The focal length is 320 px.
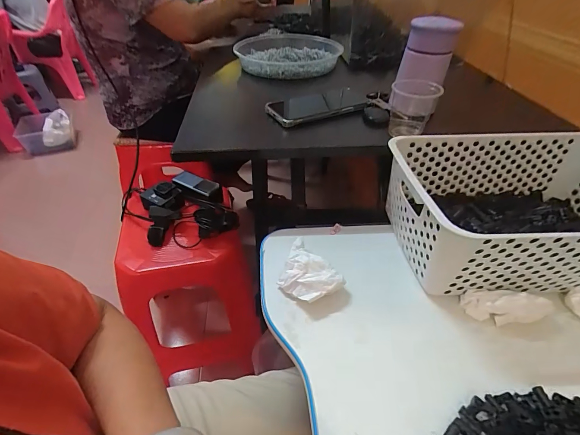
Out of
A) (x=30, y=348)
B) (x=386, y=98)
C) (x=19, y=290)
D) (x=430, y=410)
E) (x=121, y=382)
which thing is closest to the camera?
(x=30, y=348)

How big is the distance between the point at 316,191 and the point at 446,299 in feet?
4.675

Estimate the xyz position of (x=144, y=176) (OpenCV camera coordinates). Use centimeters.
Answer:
(-54.3, -14.9, 115.9)

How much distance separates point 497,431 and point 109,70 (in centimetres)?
115.8

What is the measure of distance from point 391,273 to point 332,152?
0.602 ft

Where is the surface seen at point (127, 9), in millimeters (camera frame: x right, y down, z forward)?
(-444, -565, 866)

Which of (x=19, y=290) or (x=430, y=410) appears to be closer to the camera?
(x=19, y=290)

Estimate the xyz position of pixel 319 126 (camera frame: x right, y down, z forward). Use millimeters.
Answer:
(45, -145, 522)

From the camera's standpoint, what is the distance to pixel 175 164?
3.610 feet

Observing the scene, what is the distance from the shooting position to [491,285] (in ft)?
1.222

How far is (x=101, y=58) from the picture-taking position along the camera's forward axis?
920mm

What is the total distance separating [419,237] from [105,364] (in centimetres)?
35.2

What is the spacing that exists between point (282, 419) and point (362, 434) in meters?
0.133

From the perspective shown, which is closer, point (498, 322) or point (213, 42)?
point (498, 322)

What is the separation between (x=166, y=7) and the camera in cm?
82.8

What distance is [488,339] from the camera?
1.140ft

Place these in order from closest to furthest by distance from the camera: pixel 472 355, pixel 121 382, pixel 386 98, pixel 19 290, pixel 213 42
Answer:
1. pixel 19 290
2. pixel 121 382
3. pixel 472 355
4. pixel 386 98
5. pixel 213 42

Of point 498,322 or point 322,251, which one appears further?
point 322,251

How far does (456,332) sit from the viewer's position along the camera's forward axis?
1.146 ft

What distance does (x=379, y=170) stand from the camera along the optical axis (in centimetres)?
145.5

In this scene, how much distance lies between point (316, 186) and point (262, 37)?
951 millimetres

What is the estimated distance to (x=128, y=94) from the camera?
96.0 centimetres

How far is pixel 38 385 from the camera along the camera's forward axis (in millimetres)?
202
